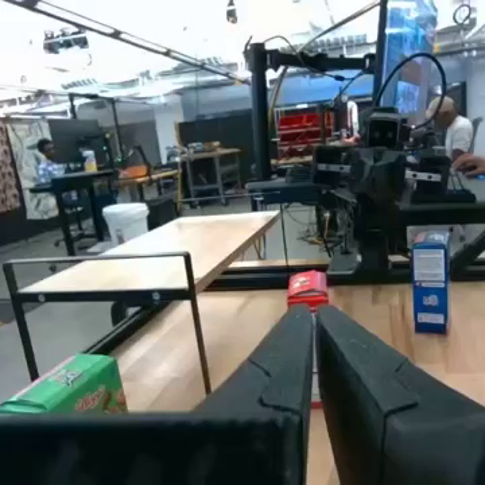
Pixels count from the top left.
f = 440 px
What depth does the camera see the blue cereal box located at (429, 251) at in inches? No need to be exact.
22
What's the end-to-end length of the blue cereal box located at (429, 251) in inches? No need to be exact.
5
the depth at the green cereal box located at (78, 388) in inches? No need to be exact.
12
